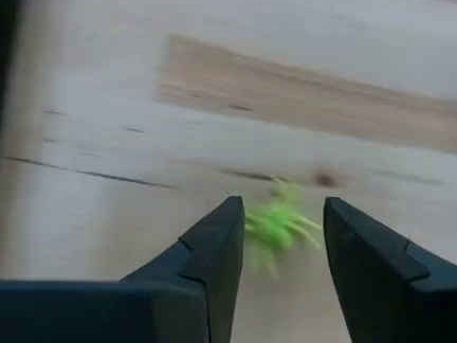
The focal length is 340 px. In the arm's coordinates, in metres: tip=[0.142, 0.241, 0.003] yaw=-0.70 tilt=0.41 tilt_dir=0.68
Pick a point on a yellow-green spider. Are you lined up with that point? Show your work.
Yellow-green spider: pixel (279, 226)
Going straight down, the gripper lands at: (280, 209)
Gap right in the image ≈ 0.000 m
Gap up in the image ≈ -0.006 m
Image right, in the arm's axes = (cos(yaw), sin(yaw)) = (cos(-0.70), sin(-0.70)) = (0.765, -0.644)
Image up, in the arm's axes = (-sin(yaw), cos(yaw)) = (0.644, 0.765)
Move = gap right × image right + gap up × image up = 0.000 × (0.765, -0.644) + (-0.006) × (0.644, 0.765) = (-0.004, -0.005) m
Goal = tip + move = (0.142, 0.241) + (-0.004, -0.005) = (0.138, 0.236) m
Length of the move = √((-0.004)² + (-0.005)²) = 0.006 m
Lined up (within 0.02 m)? 0.006 < 0.02, so yes
